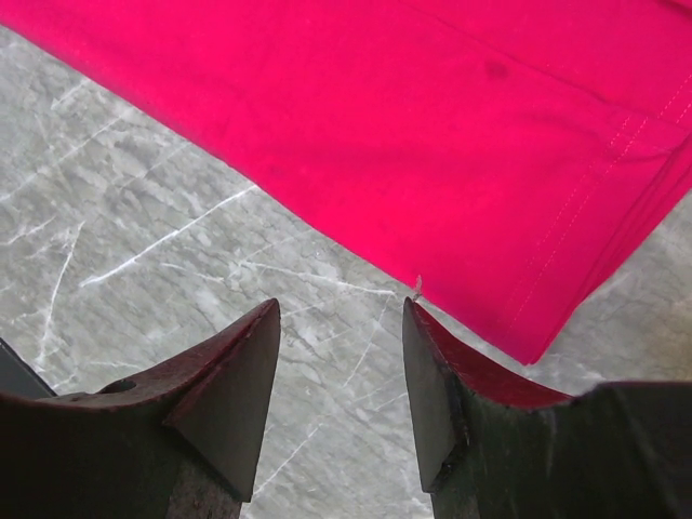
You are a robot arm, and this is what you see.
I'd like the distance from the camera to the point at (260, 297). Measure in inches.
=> 10.1 inches
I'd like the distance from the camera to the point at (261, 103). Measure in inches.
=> 8.5 inches
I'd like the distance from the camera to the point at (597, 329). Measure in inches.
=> 8.0 inches
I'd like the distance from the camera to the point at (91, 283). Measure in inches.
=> 11.6 inches
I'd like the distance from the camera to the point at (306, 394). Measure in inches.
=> 10.4 inches
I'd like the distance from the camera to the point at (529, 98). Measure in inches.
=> 7.3 inches
